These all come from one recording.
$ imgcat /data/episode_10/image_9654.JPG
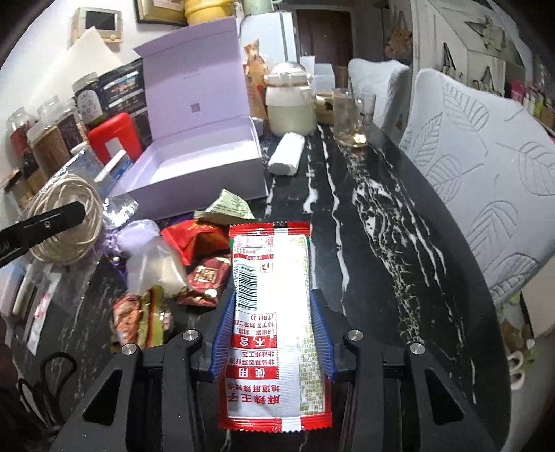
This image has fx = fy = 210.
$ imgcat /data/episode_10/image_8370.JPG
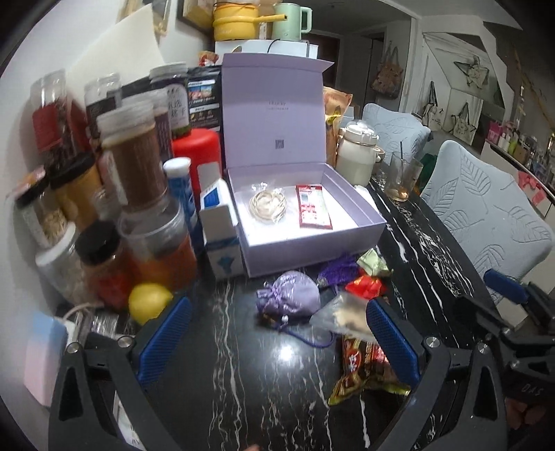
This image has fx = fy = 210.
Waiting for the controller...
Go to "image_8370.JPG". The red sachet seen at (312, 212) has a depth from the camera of 0.39m.
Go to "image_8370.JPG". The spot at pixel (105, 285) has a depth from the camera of 0.19m.
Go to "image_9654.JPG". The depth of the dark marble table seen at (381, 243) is 0.21m.
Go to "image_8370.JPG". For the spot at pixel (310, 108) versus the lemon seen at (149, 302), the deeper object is the spot at pixel (310, 108).
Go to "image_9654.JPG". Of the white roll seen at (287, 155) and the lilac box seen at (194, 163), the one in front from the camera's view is the white roll.
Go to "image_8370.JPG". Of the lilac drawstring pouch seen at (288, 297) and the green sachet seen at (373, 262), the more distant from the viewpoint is the green sachet.
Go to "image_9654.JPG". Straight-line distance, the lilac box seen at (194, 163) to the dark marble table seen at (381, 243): 0.35m.
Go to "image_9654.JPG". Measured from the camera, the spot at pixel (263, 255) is 0.14m away.
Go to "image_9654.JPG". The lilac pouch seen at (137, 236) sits 0.22m from the camera.
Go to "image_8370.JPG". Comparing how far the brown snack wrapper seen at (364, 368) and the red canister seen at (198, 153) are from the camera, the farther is the red canister.
